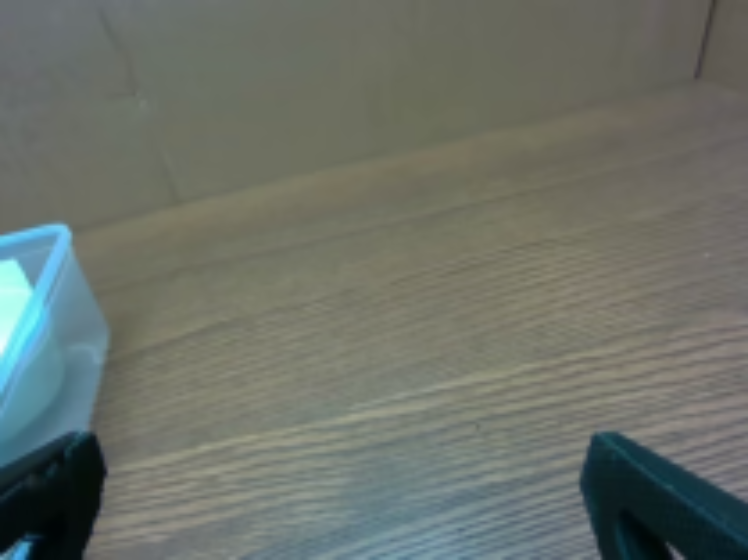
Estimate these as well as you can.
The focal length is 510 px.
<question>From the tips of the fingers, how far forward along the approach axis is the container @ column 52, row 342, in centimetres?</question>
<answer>19.4 cm along the approach axis.</answer>
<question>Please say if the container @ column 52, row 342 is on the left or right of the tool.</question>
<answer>Hmm, left.</answer>
